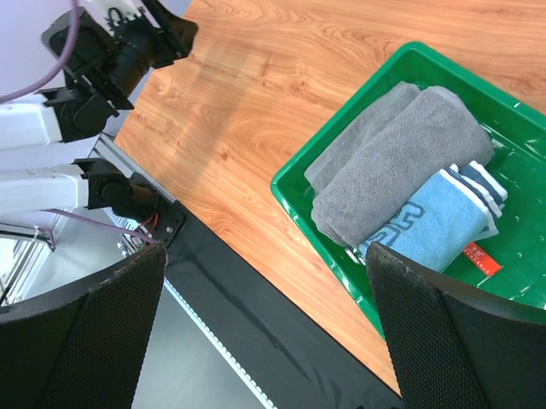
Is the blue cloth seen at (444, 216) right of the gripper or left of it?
right
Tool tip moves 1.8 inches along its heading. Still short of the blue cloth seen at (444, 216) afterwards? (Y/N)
Y.
